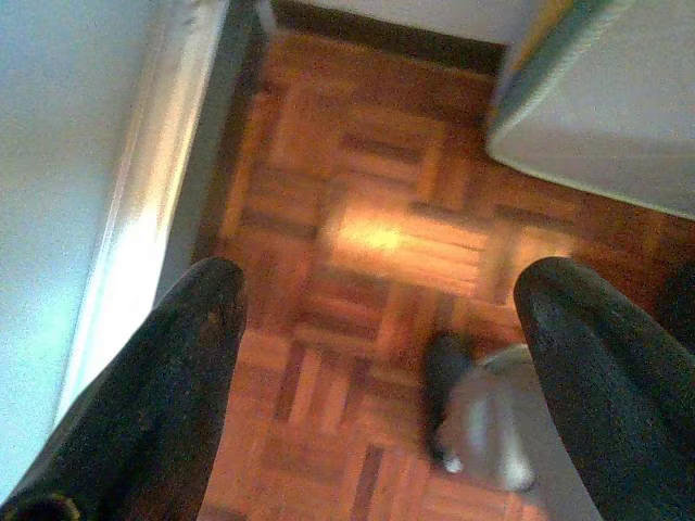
Quick one: depth of the spot at (134, 355)? (Unit: meters) Just the number.
Answer: 0.065
Quick one: depth of the spot at (491, 212)? (Unit: meters) Just the number.
Answer: 0.647
Quick one: depth of the spot at (307, 231)? (Unit: meters) Just the number.
Answer: 0.654
